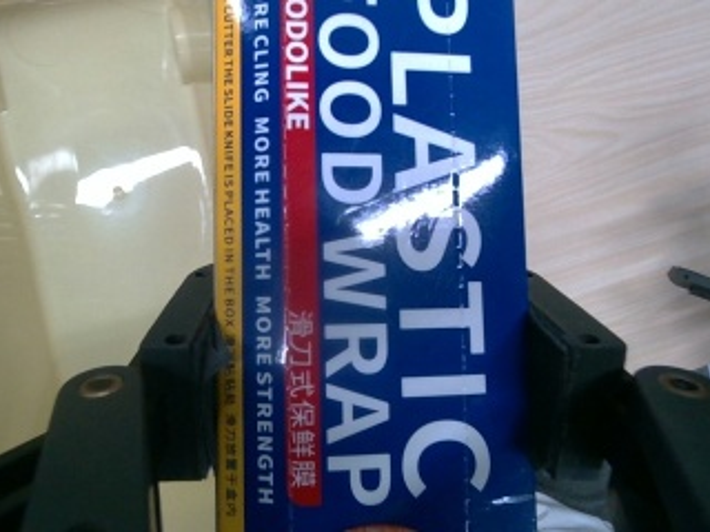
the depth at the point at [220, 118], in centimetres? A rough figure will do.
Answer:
About 8 centimetres.
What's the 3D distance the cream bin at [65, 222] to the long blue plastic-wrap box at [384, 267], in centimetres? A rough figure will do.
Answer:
They're about 32 centimetres apart.
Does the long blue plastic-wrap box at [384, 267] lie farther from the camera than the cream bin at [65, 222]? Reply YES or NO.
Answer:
NO.
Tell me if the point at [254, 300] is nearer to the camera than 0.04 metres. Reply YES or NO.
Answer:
NO.
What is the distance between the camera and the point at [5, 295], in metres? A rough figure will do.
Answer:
Roughly 0.27 metres from the viewpoint.
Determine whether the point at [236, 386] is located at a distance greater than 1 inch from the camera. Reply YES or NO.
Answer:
YES.
